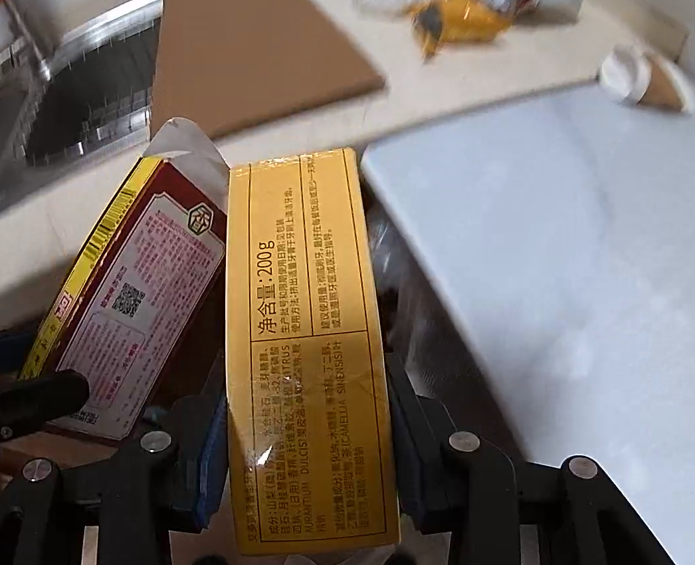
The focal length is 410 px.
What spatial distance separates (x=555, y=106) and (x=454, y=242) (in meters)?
0.146

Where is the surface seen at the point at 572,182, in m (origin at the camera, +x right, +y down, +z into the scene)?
(0.130, -0.055, 0.204)

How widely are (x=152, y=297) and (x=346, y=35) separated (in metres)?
0.253

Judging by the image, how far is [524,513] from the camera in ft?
0.216

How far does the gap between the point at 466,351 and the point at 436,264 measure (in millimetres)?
42

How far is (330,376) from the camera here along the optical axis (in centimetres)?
9.4

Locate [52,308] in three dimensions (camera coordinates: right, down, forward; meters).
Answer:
(-0.110, 0.011, 0.126)

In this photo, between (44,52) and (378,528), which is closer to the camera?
(378,528)

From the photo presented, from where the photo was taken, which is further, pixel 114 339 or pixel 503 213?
pixel 503 213

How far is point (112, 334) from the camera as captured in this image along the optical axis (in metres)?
0.139

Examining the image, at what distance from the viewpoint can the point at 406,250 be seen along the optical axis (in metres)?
0.200

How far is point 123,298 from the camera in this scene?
0.139m

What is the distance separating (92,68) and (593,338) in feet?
2.081

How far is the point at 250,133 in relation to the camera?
0.237 meters

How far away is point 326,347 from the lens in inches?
3.80

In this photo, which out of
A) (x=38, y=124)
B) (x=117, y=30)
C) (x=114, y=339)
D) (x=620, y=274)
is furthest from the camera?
(x=117, y=30)

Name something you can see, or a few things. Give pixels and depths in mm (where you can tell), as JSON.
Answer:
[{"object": "orange wrapper", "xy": [456, 19], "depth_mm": 262}, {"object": "golden yellow box", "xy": [307, 341], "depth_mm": 97}, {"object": "paper cup", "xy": [646, 79]}, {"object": "white worktop", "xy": [622, 275], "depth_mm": 173}]

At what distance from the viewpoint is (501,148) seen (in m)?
0.220
